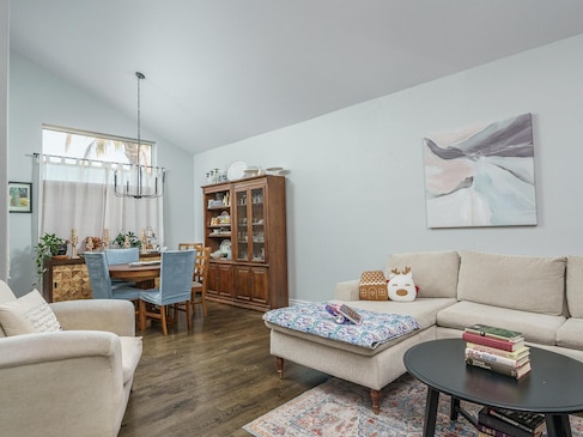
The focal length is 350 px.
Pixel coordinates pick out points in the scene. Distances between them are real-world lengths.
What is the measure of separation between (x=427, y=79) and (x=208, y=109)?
9.46ft

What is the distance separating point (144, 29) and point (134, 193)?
271 cm

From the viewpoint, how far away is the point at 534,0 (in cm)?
242

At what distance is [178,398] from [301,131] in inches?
135

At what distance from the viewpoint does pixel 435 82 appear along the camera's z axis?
134 inches

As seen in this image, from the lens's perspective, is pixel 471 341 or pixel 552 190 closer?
pixel 471 341

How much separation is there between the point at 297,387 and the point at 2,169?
8.41ft

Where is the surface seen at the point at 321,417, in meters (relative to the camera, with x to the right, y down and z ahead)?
(0.17, 1.14, 1.93)

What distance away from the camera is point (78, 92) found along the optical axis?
17.4 feet

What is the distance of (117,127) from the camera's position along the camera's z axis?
5.63m

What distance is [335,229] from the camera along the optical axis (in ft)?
13.9

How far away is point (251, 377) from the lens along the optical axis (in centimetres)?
250

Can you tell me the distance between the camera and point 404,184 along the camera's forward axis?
11.8ft

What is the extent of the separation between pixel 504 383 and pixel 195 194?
5.76 metres

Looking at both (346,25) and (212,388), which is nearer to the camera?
(212,388)

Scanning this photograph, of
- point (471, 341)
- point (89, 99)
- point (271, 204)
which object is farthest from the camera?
point (89, 99)

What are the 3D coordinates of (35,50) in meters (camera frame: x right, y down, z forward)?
(-3.27, -2.14, 4.70)

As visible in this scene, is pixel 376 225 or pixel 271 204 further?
pixel 271 204

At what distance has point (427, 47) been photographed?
3035 mm

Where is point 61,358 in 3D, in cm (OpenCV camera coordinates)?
(-97, 60, 150)

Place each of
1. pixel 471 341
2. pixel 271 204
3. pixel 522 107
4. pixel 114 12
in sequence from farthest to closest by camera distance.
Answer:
pixel 271 204 > pixel 114 12 > pixel 522 107 > pixel 471 341

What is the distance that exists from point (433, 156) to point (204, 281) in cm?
304

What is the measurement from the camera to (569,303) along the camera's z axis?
2387 millimetres
